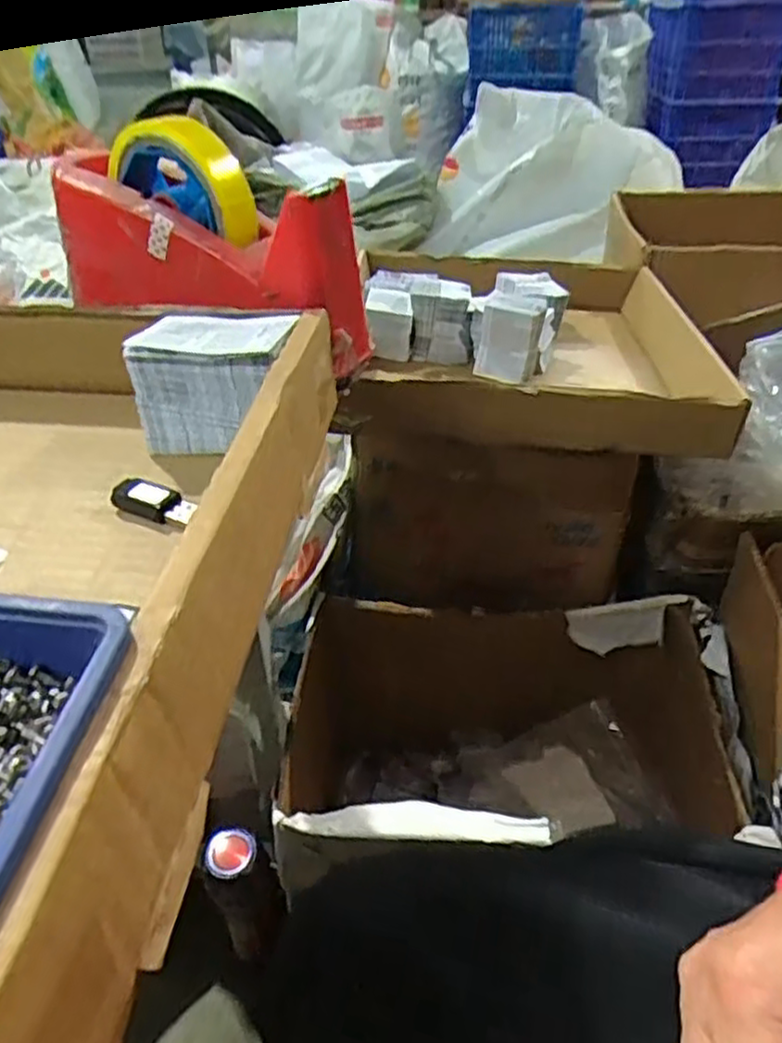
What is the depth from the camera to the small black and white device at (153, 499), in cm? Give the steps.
Edge pixels: (112, 490), (193, 515)
Actual size across the view ≈ 3.8 cm
Size in pixels = √((193 - 112)² + (515 - 490)²) = 85 px
Focal length ≈ 730 px
Depth = focal length × actual size / size in pixels = 730 × 3.8 / 85 = 32.6 cm
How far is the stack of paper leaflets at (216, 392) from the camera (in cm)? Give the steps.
Edge pixels: (122, 343), (285, 342)
Actual size across the view ≈ 8.3 cm
Size in pixels = √((285 - 122)² + (343 - 342)²) = 163 px
Depth = focal length × actual size / size in pixels = 730 × 8.3 / 163 = 37.2 cm
